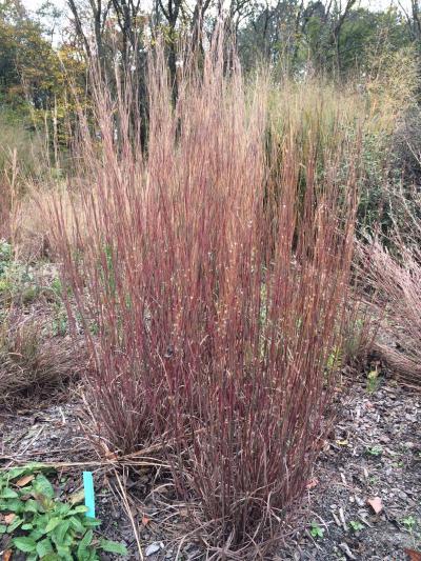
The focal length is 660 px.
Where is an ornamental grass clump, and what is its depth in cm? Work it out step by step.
Pixel: (213, 293)
Opposite edges: (187, 69), (242, 558)
Apparent size = sqrt((242 - 187)**2 + (558 - 69)**2) = 492 px
Actual size ~ 115.0 cm
Depth = focal length * actual size / apparent size = 660 * 115.0 / 492 = 154.3 cm
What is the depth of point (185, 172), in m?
1.57
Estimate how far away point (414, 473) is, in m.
1.88
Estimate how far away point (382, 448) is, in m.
1.97
